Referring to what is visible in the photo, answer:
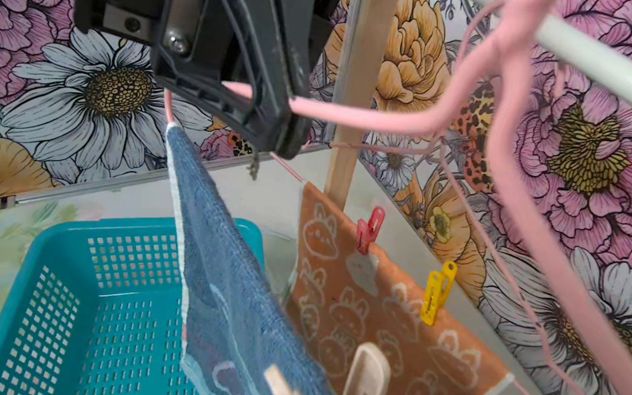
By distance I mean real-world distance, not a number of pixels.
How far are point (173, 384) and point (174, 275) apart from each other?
0.14 m

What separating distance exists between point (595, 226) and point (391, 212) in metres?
0.36

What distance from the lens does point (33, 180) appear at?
2.236ft

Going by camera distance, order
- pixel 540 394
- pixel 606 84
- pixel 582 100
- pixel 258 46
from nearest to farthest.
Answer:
1. pixel 258 46
2. pixel 606 84
3. pixel 582 100
4. pixel 540 394

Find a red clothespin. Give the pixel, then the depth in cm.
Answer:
(368, 228), 33.4 cm

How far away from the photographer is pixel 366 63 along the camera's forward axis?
1.068 ft

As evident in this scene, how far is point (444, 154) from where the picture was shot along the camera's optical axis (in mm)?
622

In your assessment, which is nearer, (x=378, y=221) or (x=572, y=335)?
(x=378, y=221)

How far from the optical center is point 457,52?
558 mm

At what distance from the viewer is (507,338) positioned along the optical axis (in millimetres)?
579

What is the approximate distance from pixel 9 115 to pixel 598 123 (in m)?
0.81

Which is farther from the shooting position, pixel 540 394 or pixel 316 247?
pixel 540 394

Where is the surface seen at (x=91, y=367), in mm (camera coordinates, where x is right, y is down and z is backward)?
(-267, 190, -466)

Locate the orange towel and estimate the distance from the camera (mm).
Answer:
(373, 312), 397 mm

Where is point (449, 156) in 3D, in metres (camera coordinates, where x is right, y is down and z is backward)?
(0.229, -0.065, -0.615)

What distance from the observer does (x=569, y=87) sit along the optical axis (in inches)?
16.58

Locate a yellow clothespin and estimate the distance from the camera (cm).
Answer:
(437,293), 29.9 cm

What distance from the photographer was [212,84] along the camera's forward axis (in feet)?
0.46

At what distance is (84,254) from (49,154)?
26.9 centimetres

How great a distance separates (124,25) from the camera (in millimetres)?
159
